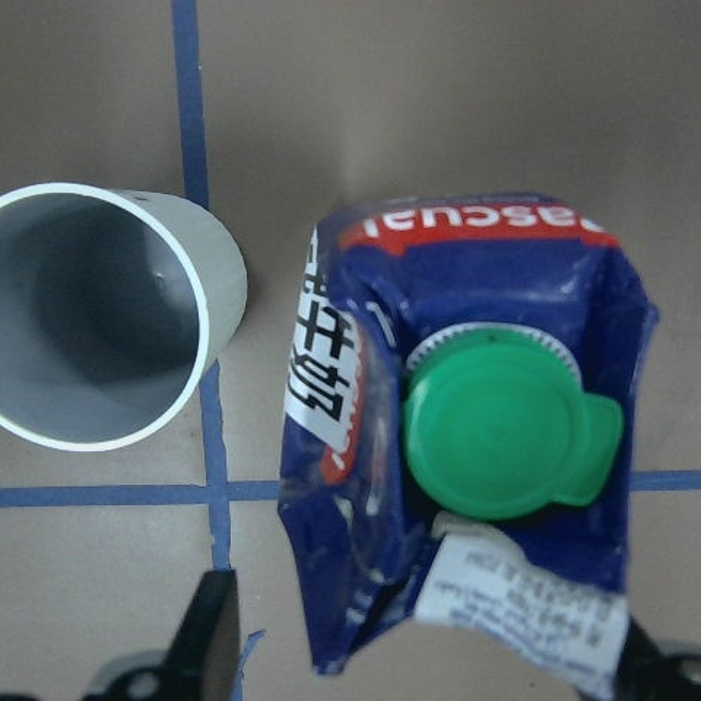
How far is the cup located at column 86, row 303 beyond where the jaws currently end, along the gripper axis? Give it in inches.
5.7 inches
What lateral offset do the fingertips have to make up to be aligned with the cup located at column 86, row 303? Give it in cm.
12.5 centimetres to the left
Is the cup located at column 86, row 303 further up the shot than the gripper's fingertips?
yes
